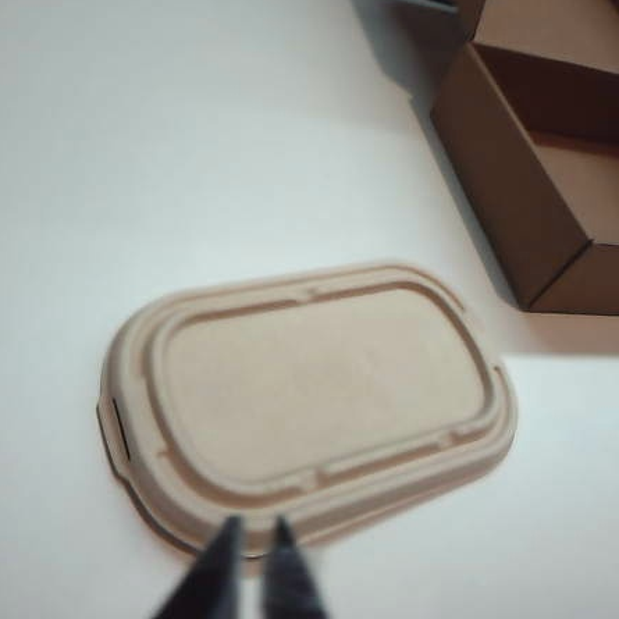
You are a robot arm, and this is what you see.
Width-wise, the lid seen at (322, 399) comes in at 5 in.
